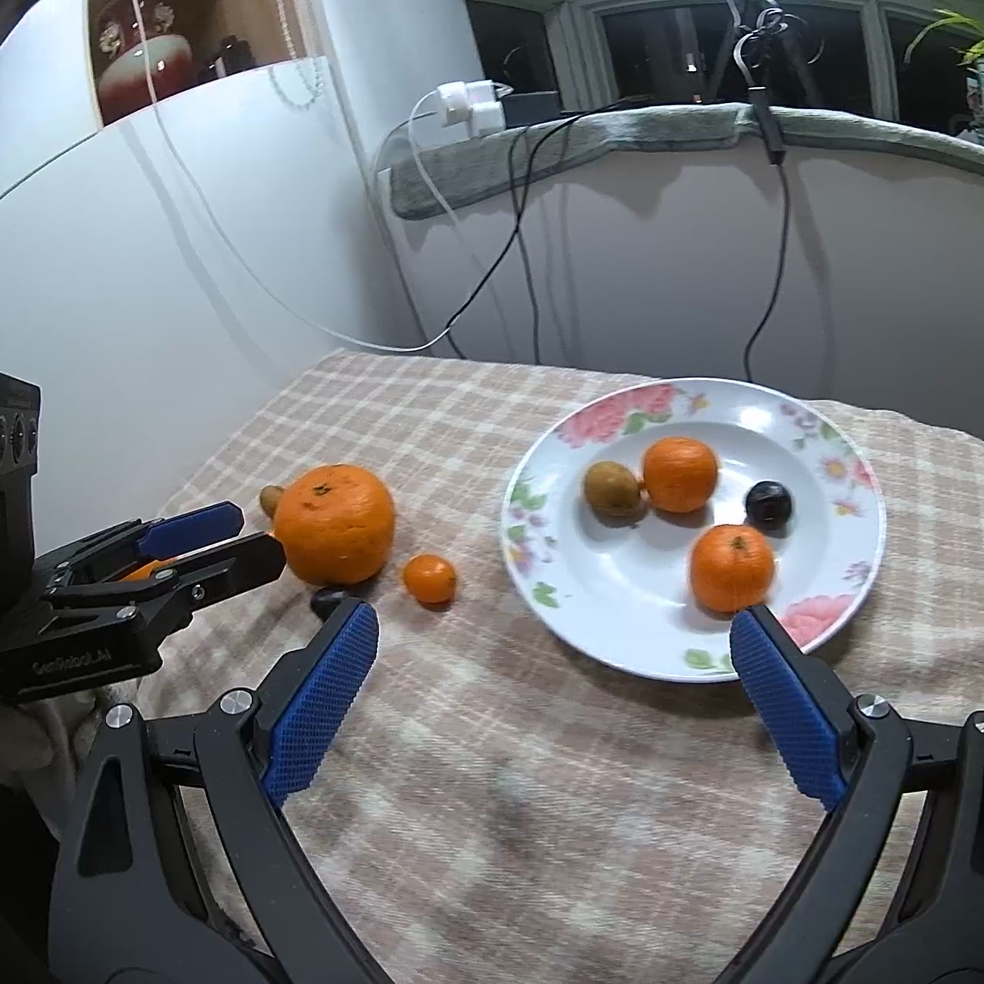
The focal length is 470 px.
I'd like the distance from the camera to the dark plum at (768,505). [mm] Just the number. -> 201
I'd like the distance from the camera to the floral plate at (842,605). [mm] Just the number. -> 147
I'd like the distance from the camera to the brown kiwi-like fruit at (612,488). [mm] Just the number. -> 225
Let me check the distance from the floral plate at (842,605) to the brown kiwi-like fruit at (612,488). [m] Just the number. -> 0.120
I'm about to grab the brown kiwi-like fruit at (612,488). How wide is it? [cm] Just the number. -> 2.9
